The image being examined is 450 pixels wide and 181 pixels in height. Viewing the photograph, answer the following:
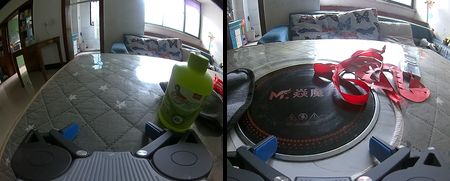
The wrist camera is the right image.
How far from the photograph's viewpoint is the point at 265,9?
1.612 m

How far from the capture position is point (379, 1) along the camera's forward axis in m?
2.374

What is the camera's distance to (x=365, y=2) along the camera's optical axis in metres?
2.358

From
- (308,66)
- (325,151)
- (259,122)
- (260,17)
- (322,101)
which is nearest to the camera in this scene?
(325,151)

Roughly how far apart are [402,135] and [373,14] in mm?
1998

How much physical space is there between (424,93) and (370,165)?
19.2 centimetres

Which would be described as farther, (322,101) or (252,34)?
(252,34)

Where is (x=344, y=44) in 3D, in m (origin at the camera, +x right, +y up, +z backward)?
(0.025, 0.163, -0.487)

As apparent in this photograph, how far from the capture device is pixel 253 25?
3.456m

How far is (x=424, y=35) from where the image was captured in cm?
204.3

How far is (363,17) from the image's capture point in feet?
5.688

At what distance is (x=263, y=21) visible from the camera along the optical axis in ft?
5.584

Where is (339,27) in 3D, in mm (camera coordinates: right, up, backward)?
(32, 810, -1700)

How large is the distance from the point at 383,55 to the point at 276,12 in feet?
6.245

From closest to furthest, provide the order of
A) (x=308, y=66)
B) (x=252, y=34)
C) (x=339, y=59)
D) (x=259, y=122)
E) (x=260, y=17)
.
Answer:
(x=259, y=122), (x=308, y=66), (x=339, y=59), (x=260, y=17), (x=252, y=34)

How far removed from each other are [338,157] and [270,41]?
1258 millimetres

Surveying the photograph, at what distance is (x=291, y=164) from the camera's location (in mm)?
127

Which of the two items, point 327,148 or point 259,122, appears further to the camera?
point 259,122

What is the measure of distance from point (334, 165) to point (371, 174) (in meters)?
0.084

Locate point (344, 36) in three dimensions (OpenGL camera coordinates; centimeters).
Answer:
(8.8, 68.4, -172.9)

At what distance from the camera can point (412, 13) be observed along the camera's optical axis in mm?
2536

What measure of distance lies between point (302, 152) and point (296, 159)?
0.034ft

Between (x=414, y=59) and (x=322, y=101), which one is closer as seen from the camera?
(x=322, y=101)
